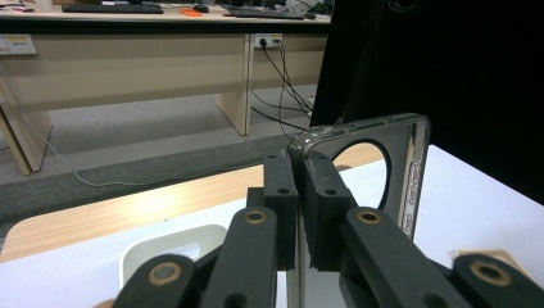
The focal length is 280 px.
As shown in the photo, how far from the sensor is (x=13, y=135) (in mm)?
1357

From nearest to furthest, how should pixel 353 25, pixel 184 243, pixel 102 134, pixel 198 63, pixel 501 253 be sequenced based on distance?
pixel 184 243 → pixel 501 253 → pixel 353 25 → pixel 198 63 → pixel 102 134

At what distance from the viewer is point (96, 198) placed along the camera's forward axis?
135.5 cm

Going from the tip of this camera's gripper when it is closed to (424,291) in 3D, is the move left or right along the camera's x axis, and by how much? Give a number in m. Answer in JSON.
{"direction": "right", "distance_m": 0.016}

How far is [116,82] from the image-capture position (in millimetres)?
1448

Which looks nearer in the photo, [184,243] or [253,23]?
[184,243]

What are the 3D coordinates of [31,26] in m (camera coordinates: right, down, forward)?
(-0.766, -0.408, 0.883)

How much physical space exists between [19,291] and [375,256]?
402 millimetres

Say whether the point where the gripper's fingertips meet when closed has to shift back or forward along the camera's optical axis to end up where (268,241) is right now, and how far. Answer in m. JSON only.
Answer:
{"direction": "back", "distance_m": 0.052}

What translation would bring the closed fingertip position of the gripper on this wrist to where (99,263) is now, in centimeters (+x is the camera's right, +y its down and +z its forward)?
(-21.8, 12.5, 22.0)

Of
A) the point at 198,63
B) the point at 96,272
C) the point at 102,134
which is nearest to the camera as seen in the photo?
the point at 96,272

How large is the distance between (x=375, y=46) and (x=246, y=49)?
70.3cm

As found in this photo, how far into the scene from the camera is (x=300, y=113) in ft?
7.560

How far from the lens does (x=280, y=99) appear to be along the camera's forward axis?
8.176 feet

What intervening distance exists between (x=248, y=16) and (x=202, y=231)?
1.532m

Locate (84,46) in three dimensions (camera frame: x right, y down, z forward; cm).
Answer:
(-87.8, -50.3, 129.3)

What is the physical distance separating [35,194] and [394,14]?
1.902 metres

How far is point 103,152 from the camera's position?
1681 mm

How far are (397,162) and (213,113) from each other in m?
2.145

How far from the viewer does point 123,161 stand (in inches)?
63.86

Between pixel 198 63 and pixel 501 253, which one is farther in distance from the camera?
pixel 198 63

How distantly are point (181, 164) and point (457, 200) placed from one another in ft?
4.683

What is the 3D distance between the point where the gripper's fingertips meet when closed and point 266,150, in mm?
1706

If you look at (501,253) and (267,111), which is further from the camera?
(267,111)

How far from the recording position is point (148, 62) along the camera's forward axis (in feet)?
4.774

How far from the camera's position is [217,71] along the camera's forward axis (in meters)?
1.639

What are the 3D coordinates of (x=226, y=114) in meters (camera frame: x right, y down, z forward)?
(-0.351, -0.307, 2.171)
